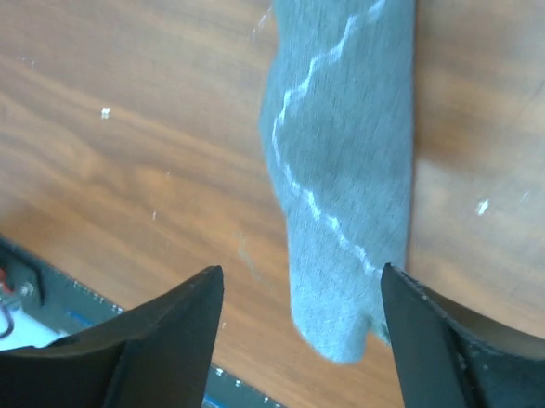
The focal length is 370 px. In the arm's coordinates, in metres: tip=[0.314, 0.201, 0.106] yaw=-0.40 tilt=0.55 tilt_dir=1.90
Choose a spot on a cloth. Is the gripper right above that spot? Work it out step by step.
Cloth: at (337, 113)
Going straight down, the gripper lands at: (343, 214)
Error right in the picture ≈ -0.004 m
Error up in the picture ≈ 0.054 m
Picture right, in the arm's axes = (cos(yaw), sin(yaw)) = (cos(-0.40), sin(-0.40)) = (0.921, -0.389)
Picture up, in the arm's axes = (-sin(yaw), cos(yaw)) = (0.389, 0.921)
Move = error right × picture right + error up × picture up = -0.004 × (0.921, -0.389) + 0.054 × (0.389, 0.921) = (0.017, 0.051) m
New position = tip + move = (0.314, 0.201) + (0.017, 0.051) = (0.331, 0.252) m
Distance to move = √(0.017² + 0.051²) = 0.054 m
Lined up (within 0.02 m)? 0.054 ≥ 0.02, so no
